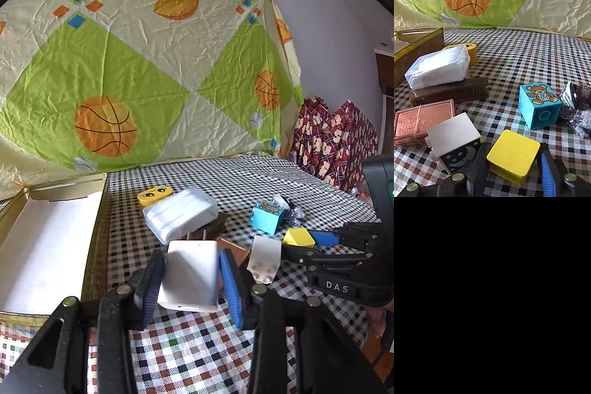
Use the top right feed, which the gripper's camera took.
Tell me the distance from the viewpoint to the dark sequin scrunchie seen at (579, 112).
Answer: 147 millimetres
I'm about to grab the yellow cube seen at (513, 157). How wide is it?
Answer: 29 millimetres
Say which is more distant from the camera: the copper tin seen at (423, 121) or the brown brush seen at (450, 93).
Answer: The brown brush
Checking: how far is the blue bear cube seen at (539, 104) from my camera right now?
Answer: 145 millimetres
